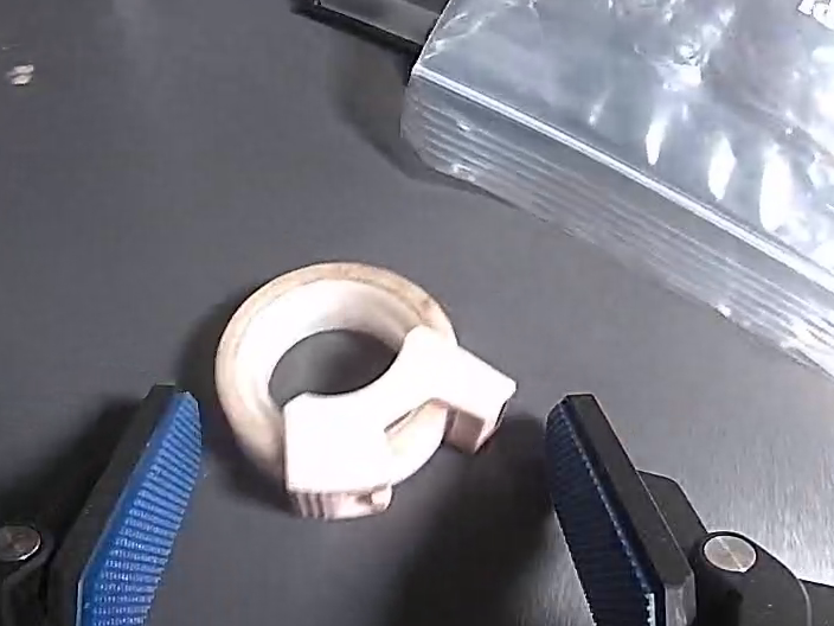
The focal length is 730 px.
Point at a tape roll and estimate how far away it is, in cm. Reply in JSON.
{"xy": [335, 452], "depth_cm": 10.9}
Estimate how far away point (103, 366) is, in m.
0.134
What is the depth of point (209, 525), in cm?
11.6
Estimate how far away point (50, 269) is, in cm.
14.7
